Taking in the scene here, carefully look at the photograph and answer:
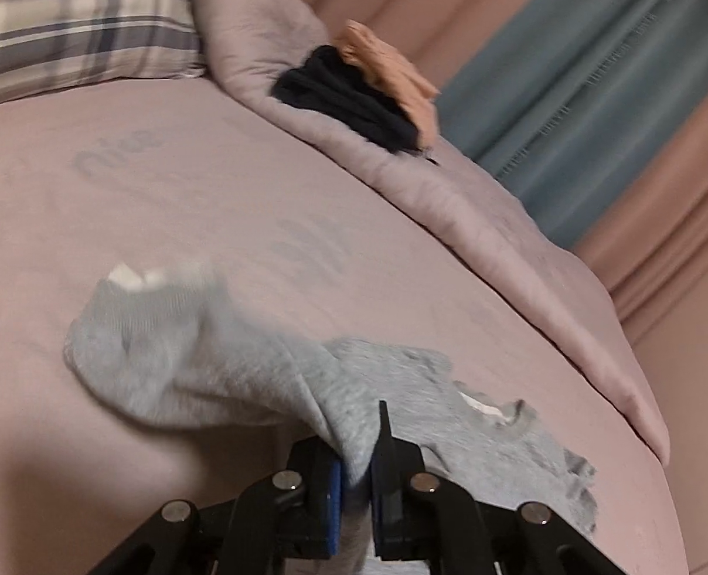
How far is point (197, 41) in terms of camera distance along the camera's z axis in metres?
0.484

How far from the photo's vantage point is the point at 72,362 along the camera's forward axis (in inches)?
5.49

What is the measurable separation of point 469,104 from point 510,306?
88.9cm

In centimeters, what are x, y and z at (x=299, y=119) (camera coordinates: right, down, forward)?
(-9.2, -28.6, 55.7)

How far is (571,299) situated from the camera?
0.813 m

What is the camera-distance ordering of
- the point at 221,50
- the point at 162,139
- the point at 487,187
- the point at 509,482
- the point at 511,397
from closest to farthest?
the point at 509,482
the point at 162,139
the point at 511,397
the point at 221,50
the point at 487,187

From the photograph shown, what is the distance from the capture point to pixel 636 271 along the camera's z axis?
1.287 m

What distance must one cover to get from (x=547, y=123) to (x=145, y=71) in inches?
50.01

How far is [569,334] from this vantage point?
621mm

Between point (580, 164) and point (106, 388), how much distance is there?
152.8 cm

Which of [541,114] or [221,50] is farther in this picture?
[541,114]

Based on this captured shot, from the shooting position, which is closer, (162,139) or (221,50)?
(162,139)

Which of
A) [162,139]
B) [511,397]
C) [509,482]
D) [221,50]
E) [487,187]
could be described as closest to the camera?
[509,482]

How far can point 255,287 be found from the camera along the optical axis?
0.274 metres

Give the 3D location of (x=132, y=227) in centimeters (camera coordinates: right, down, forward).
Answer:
(-16.9, -5.0, 23.6)

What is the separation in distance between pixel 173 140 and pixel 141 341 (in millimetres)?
299

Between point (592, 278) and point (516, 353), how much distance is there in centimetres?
102.4

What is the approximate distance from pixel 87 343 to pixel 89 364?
11 mm

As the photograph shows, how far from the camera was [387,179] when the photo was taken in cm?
59.1

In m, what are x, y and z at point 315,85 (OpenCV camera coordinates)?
(-0.065, -0.342, 0.536)

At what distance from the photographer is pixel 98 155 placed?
0.261 meters

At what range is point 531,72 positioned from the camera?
3.359ft

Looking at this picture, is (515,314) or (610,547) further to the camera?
(515,314)
